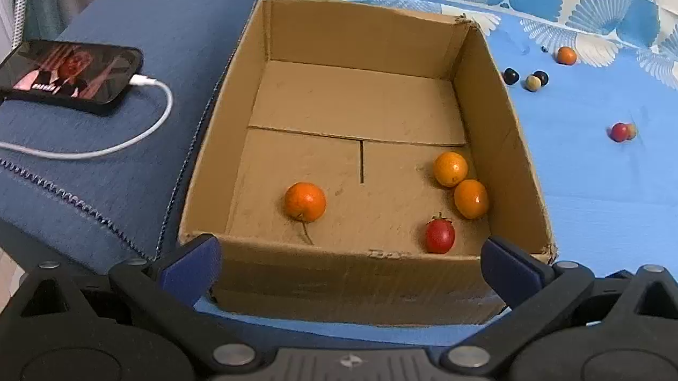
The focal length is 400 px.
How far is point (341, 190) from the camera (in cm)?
41.7
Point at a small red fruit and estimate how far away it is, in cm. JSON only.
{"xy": [440, 229], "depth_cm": 36.2}
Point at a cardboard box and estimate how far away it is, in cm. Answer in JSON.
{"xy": [348, 99], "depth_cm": 51.1}
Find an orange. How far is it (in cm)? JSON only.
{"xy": [449, 167], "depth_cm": 41.3}
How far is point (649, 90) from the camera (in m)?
0.658
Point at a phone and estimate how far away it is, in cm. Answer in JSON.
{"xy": [73, 74], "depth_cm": 28.4}
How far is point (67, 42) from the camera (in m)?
0.310
